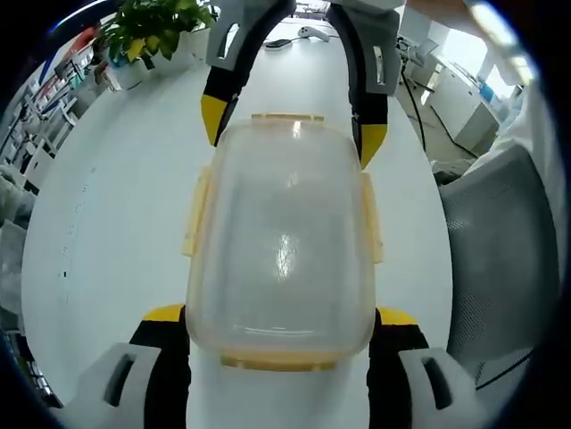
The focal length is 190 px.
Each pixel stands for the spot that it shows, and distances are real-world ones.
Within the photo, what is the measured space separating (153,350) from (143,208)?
0.197 metres

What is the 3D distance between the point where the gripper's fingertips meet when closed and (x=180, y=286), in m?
0.106

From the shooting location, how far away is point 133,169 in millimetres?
213

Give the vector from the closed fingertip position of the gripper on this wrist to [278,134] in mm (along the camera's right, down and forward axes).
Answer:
(-2, -116, 10)

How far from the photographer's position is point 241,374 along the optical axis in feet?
0.420

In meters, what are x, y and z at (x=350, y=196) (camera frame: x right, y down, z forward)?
(0.044, -0.016, 0.119)

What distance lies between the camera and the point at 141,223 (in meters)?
0.181

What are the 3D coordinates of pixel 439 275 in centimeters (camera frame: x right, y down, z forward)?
(18.5, 6.5, 16.1)

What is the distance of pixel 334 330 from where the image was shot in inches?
3.33

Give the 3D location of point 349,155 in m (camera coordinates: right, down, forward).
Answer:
(0.049, -0.049, 0.131)

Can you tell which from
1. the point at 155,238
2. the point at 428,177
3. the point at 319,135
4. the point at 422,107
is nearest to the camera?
the point at 319,135

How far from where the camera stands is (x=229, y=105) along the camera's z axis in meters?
0.108

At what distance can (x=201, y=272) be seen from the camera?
98 mm

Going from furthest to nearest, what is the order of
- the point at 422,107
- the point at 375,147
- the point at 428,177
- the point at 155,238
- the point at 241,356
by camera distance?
the point at 422,107 → the point at 428,177 → the point at 155,238 → the point at 375,147 → the point at 241,356

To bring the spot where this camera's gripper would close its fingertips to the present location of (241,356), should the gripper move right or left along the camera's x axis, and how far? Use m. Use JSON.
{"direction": "left", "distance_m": 0.019}

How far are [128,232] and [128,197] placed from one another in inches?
2.23

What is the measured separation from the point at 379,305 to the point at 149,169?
32.8cm

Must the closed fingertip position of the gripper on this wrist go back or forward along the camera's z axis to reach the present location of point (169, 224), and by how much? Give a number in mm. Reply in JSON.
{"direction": "forward", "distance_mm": 57}

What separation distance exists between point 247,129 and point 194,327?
14.2cm

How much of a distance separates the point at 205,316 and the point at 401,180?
9.88 inches

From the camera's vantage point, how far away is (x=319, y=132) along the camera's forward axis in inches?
5.40

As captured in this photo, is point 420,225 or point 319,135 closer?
point 319,135

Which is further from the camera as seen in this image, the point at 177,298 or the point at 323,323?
the point at 177,298

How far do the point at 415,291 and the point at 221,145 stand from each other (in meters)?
0.232

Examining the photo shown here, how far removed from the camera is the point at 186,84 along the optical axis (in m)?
0.305

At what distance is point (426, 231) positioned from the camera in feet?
0.595
